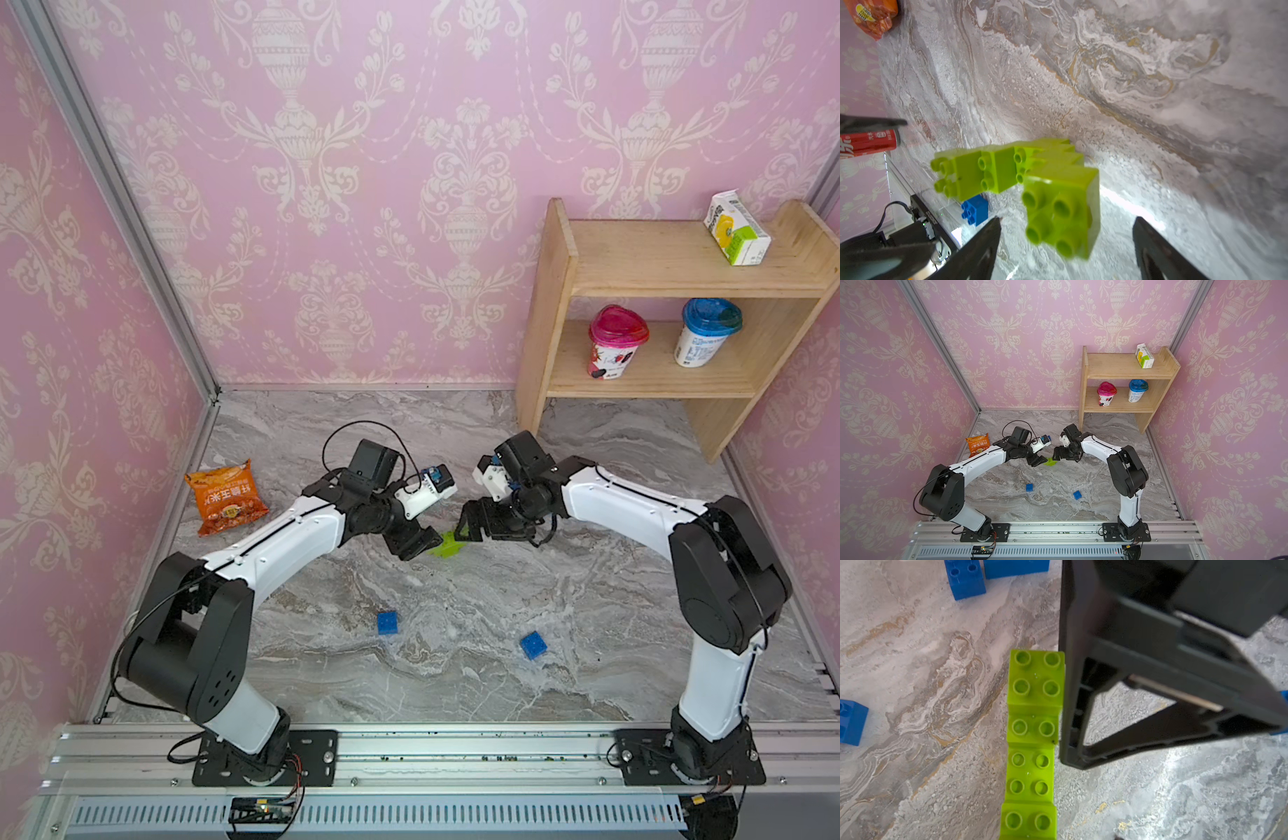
camera-to-green lego at pixel <1032, 781> distance (cm)	14
farthest of the surface at <1016, 752> and the surface at <1190, 789>	surface at <1190, 789>
the surface at <1055, 670> camera distance (cm)	14
viewer distance to the surface at <956, 775> (cm)	18
depth at the surface at <869, 673> (cm)	19
the surface at <1030, 657> depth (cm)	14
